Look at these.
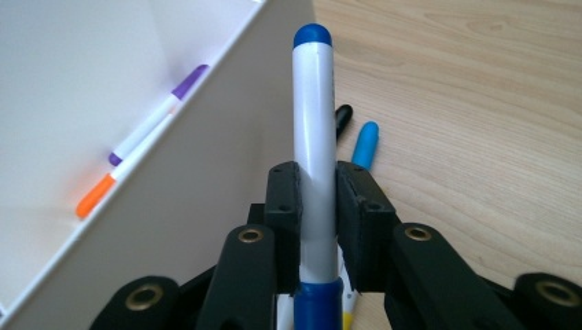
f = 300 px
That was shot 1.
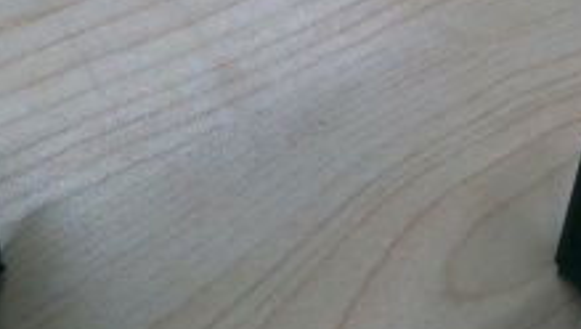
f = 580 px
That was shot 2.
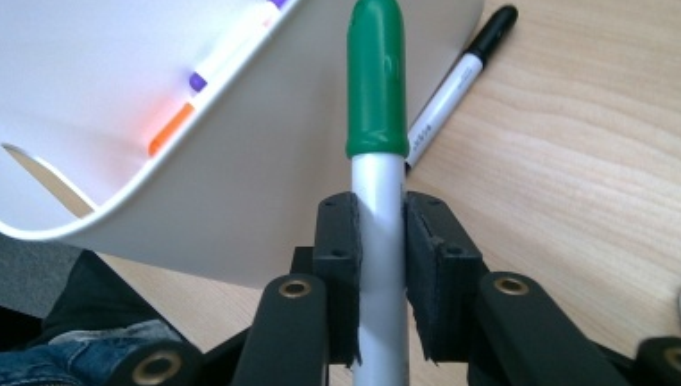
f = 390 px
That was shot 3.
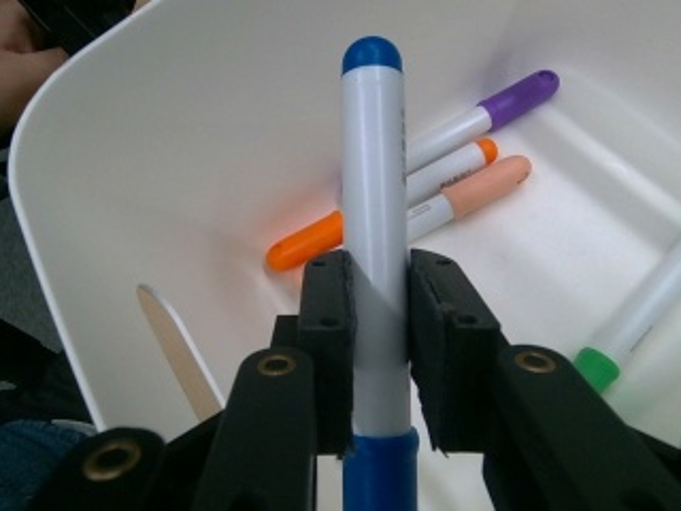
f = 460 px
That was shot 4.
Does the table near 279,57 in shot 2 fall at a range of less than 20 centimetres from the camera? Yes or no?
yes
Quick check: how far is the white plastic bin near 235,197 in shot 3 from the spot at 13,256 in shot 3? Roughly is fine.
131 centimetres
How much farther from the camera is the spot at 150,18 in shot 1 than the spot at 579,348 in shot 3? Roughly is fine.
21 centimetres
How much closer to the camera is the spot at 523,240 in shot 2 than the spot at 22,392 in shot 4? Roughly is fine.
24 centimetres
